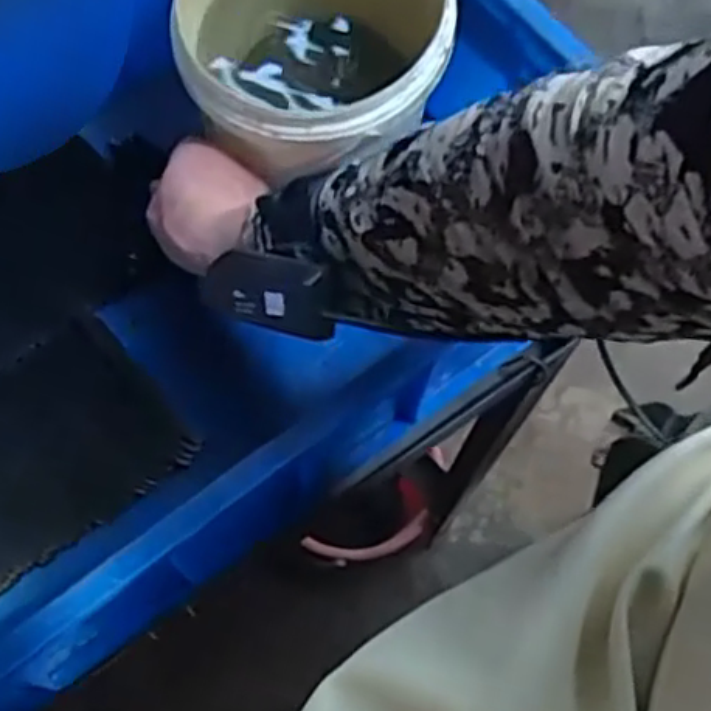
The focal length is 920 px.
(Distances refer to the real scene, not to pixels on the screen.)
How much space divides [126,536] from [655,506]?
0.33 m

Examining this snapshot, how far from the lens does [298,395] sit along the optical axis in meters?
0.59

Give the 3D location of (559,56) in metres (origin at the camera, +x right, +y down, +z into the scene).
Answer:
(0.112, -0.165, 0.548)

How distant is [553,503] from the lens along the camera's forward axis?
4.200 feet

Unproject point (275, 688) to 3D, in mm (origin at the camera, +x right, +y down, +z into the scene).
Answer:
(-103, 429, 1141)

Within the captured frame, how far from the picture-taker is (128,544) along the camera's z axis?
564 mm

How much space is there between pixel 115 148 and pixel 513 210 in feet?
1.34

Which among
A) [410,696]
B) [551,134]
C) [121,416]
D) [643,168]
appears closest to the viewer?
[643,168]

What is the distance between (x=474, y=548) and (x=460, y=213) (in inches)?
36.29

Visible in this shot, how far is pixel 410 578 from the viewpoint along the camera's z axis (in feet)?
3.95

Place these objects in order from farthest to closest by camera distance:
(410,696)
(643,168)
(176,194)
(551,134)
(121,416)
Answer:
1. (121,416)
2. (176,194)
3. (410,696)
4. (551,134)
5. (643,168)

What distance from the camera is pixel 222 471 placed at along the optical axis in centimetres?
58.6

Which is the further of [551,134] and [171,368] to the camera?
[171,368]

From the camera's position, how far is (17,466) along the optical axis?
1.875ft

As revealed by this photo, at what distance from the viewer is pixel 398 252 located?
1.251 ft

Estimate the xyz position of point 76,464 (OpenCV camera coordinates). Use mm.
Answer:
(-181, 71, 576)

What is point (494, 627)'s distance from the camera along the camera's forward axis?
0.36 m

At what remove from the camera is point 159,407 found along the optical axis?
0.59m

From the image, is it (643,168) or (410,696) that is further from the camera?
(410,696)

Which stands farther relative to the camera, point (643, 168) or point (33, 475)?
point (33, 475)

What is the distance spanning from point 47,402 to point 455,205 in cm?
35.1

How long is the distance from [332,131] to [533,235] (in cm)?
23.2

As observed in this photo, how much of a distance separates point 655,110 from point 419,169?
113mm
